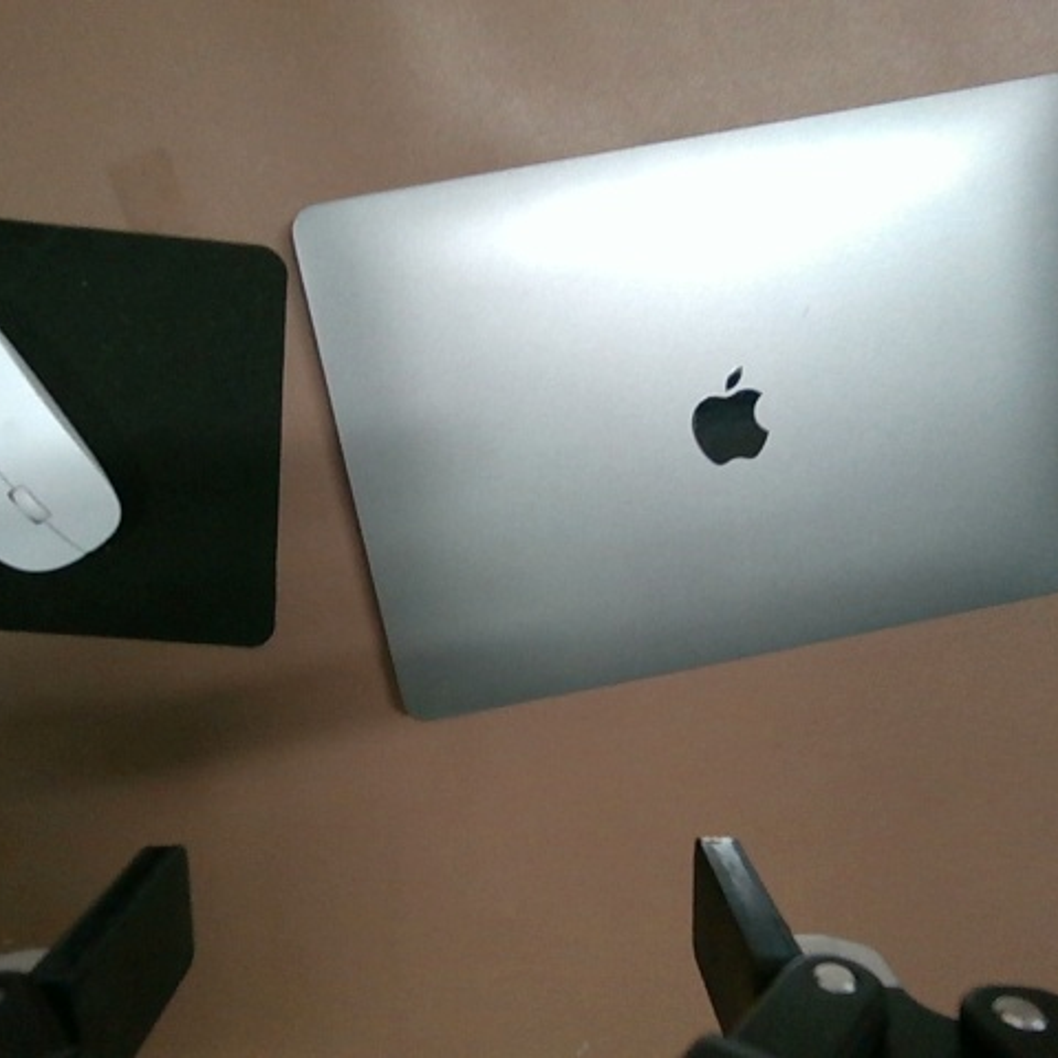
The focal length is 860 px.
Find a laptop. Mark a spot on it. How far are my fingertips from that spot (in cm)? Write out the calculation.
Where the fingertips would meet: at (447, 861), depth ≈ 16.4 cm
Laptop: at (717, 397), depth ≈ 34.1 cm
Forward = object depth - fingertip depth = 34.1 - 16.4 = 17.7 cm
Right of the fingertips ≈ 9.7 cm
Down from the fingertips ≈ -11.8 cm
Distance = √(forward² + right² + down²) = √(17.7² + 9.7² + (-11.8)²) = 23.4 cm
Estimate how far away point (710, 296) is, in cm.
33.0
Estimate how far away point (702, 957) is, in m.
0.14
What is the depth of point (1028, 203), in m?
0.33
